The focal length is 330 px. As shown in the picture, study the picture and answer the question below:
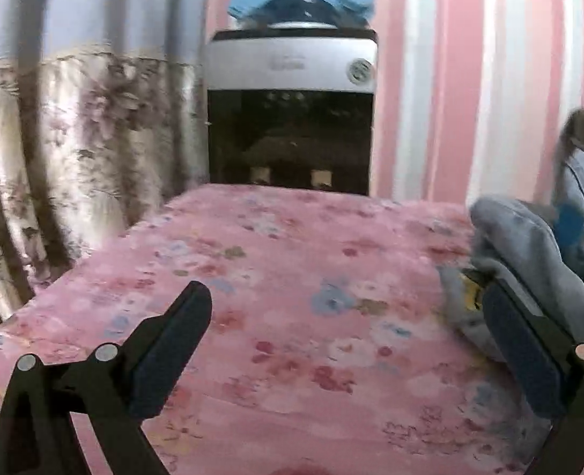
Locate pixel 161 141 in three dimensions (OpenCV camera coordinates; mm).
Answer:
(-296, -201, 675)

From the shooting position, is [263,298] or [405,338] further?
[263,298]

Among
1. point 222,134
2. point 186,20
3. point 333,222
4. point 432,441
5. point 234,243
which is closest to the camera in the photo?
point 432,441

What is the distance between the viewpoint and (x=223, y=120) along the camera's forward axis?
658 millimetres

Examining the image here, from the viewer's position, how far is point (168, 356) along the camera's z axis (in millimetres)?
83

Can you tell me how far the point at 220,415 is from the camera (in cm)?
18.6

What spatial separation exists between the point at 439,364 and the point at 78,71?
1.902 feet

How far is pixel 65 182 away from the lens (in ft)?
1.429

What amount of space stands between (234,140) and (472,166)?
706 mm

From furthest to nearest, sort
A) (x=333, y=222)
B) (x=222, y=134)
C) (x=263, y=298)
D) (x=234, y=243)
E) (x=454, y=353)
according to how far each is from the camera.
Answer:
(x=222, y=134)
(x=333, y=222)
(x=234, y=243)
(x=263, y=298)
(x=454, y=353)

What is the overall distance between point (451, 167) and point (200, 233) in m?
0.799

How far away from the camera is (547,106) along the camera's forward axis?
73.8 cm

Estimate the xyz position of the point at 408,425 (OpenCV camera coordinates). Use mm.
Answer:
(66, 119, 172)

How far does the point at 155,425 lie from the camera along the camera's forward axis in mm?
173

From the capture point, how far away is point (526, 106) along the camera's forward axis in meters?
0.761

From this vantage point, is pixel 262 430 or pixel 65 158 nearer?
pixel 262 430

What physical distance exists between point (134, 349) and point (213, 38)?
2.237 feet

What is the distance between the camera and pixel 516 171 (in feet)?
2.817

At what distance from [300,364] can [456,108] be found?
0.889 metres

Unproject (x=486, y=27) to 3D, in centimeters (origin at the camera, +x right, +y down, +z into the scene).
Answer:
(54.8, -59.7, 69.1)

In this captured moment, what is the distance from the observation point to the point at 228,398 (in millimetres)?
200

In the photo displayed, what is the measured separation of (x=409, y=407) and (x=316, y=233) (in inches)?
10.60

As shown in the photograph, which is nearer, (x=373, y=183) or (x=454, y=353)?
(x=454, y=353)
